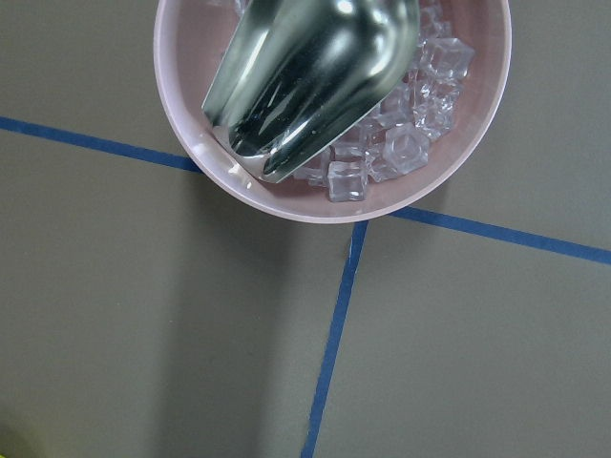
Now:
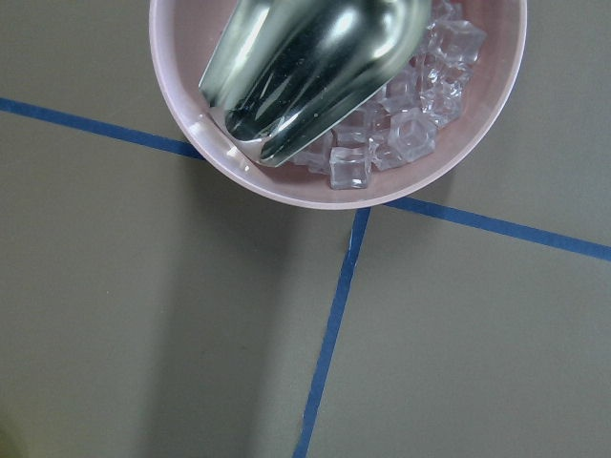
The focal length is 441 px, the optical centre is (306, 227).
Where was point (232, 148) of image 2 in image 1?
[235, 165]
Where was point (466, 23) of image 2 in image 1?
[455, 40]
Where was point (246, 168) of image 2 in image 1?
[248, 185]
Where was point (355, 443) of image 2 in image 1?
[360, 443]
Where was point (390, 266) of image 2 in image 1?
[389, 273]
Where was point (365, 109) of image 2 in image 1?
[361, 124]
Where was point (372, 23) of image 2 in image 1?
[365, 43]
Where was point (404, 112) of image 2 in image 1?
[398, 126]
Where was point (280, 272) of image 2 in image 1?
[283, 280]
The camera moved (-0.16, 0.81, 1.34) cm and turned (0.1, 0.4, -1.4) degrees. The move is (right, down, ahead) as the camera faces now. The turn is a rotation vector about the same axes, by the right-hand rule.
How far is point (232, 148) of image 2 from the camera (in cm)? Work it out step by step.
Same point in image 1: (235, 165)
Lens distortion: small
With the camera's turn undone = (235, 165) rotated by (-0.1, -0.4, 1.4) degrees = (233, 164)
Disparity in y = 164 - 148 = 16 px
Pixels from centre = 164 - 227 = -63 px
Depth = (focal length * move down - pixels from centre * move ahead) / disparity = (441 * 0.81 - (-63) * 1.34) / 16 = (357.21 - (-84.42)) / 16 = 441.63 / 16 = 27.6 cm
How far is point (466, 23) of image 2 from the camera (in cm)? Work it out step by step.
Same point in image 1: (455, 40)
Lens distortion: small
With the camera's turn undone = (455, 40) rotated by (-0.1, -0.4, 1.4) degrees = (456, 45)
Disparity in y = 45 - 23 = 22 px
Pixels from centre = 45 - 227 = -182 px
Depth = (focal length * move down - pixels from centre * move ahead) / disparity = (441 * 0.81 - (-182) * 1.34) / 22 = (357.21 - (-243.88)) / 22 = 601.09 / 22 = 27.3 cm
